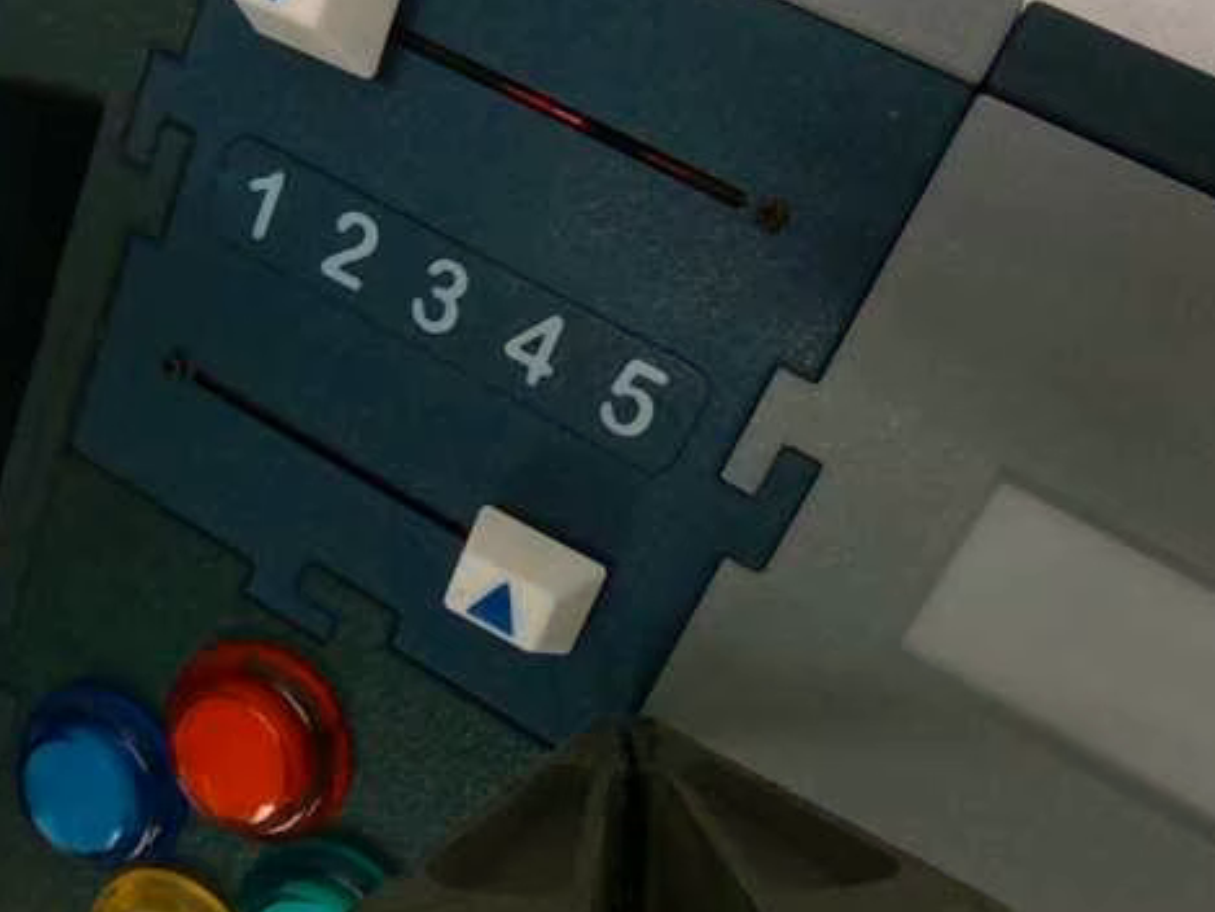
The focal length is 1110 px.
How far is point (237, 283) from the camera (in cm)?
15.8
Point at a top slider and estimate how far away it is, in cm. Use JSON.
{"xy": [312, 1], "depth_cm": 13.0}
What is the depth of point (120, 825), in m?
0.18
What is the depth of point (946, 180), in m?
0.13
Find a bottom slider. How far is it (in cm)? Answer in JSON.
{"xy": [524, 584], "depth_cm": 13.9}
